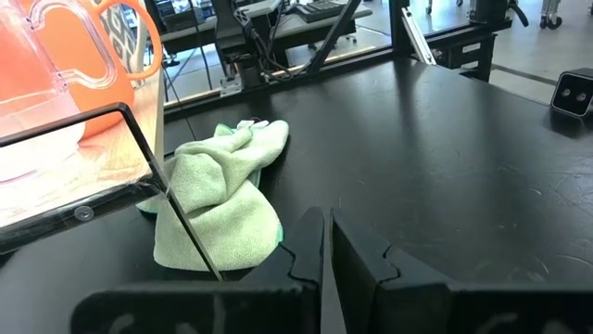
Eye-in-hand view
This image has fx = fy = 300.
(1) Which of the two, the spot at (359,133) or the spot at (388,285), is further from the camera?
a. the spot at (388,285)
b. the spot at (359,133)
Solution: b. the spot at (359,133)
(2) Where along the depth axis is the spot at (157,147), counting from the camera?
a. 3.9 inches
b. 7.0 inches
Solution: b. 7.0 inches
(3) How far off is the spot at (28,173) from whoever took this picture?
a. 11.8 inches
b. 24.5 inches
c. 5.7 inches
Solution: c. 5.7 inches
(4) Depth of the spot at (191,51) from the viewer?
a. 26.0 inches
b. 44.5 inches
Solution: b. 44.5 inches
